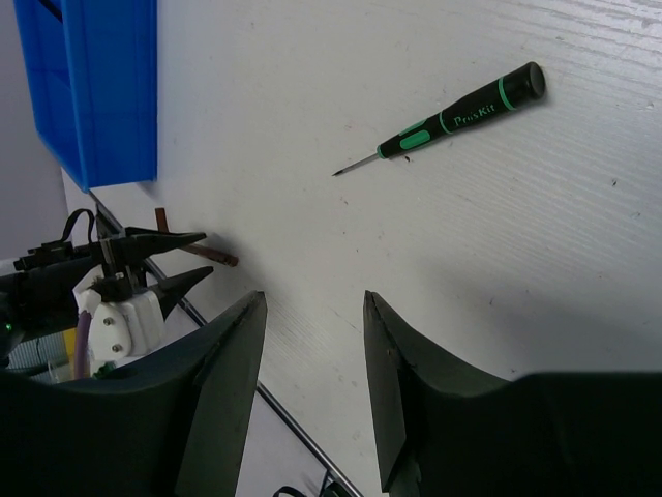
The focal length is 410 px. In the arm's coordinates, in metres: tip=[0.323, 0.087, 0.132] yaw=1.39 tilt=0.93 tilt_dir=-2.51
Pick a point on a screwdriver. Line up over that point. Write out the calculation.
Screwdriver: at (520, 87)
Spot straight below the gripper: (468, 239)
Offset right in the image ~ 0.025 m
Offset up in the image ~ 0.079 m
Image right, in the arm's axes = (cos(yaw), sin(yaw)) = (cos(1.39), sin(1.39)) = (0.180, 0.984)
Image up, in the arm's axes = (-sin(yaw), cos(yaw)) = (-0.984, 0.180)
Move = offset right * image right + offset up * image up = 0.025 * (0.180, 0.984) + 0.079 * (-0.984, 0.180) = (-0.073, 0.039) m
Target = tip + move = (0.323, 0.087) + (-0.073, 0.039) = (0.250, 0.126) m
Distance to move = sqrt((-0.073)**2 + 0.039**2) = 0.083 m
Lined up to begin with (within 0.02 m)? 0.083 >= 0.02, so no
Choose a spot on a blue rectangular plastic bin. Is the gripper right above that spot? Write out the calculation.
Blue rectangular plastic bin: at (90, 61)
Spot straight below the gripper: (468, 239)
Offset right in the image ~ -0.376 m
Offset up in the image ~ 0.125 m
Image right, in the arm's axes = (cos(yaw), sin(yaw)) = (cos(1.39), sin(1.39)) = (0.180, 0.984)
Image up, in the arm's axes = (-sin(yaw), cos(yaw)) = (-0.984, 0.180)
Move = offset right * image right + offset up * image up = -0.376 * (0.180, 0.984) + 0.125 * (-0.984, 0.180) = (-0.191, -0.347) m
Target = tip + move = (0.323, 0.087) + (-0.191, -0.347) = (0.132, -0.260) m
Distance to move = sqrt((-0.191)**2 + (-0.347)**2) = 0.396 m
Lined up (within 0.02 m)? 0.396 >= 0.02, so no
